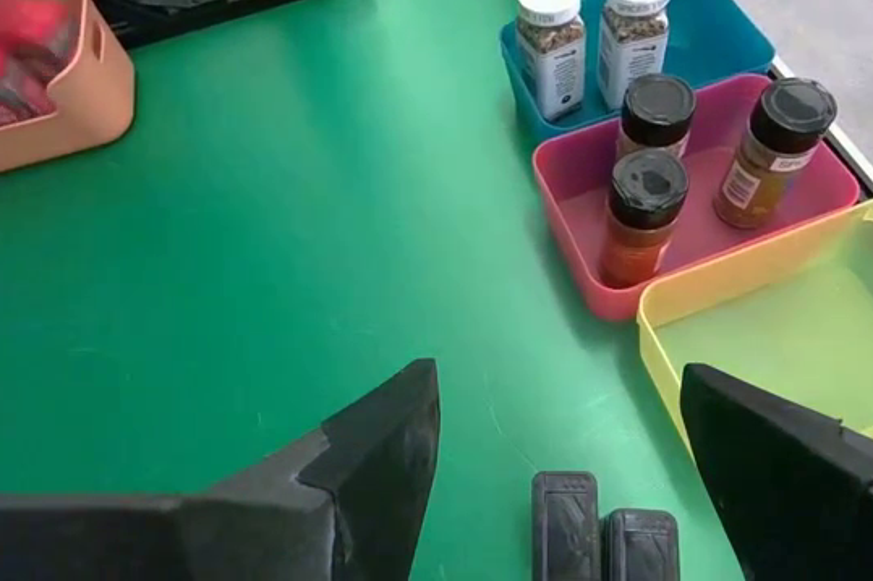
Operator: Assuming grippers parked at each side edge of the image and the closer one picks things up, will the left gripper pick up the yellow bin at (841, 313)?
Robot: no
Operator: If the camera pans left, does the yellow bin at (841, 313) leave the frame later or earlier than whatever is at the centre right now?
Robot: earlier
